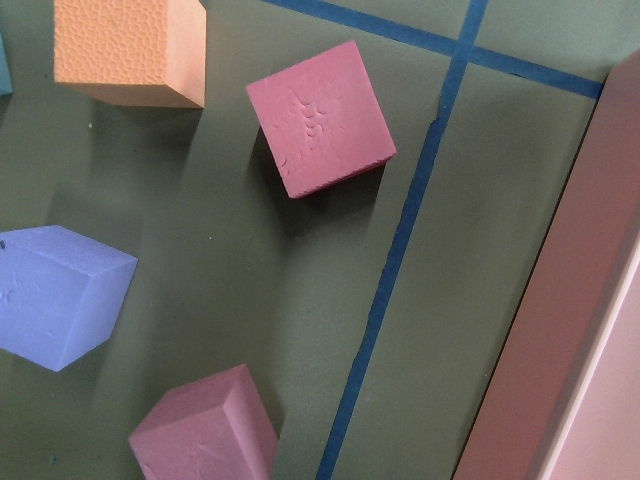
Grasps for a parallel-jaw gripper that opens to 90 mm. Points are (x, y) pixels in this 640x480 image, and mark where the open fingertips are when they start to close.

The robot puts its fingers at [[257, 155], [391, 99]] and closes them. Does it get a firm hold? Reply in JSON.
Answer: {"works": true}

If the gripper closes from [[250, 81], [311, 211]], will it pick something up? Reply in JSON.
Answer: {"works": true}

